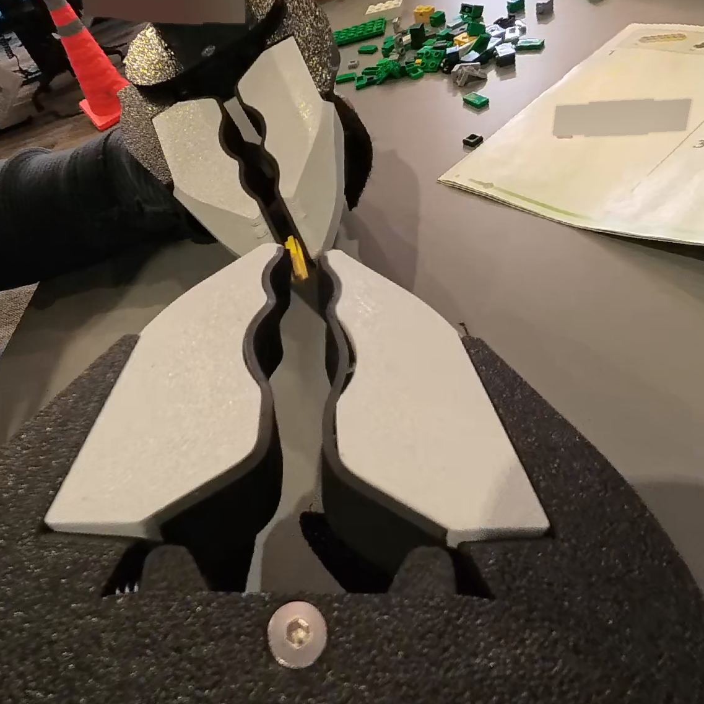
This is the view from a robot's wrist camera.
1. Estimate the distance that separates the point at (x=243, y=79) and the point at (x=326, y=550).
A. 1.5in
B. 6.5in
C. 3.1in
B
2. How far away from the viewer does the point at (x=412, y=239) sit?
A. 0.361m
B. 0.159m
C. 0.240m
C
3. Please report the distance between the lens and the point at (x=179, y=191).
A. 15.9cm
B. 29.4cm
A
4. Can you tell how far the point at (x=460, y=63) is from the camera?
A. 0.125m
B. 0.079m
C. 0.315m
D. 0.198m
C
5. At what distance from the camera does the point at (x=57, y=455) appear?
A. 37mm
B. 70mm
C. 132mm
B
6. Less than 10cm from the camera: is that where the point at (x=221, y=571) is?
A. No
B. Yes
A
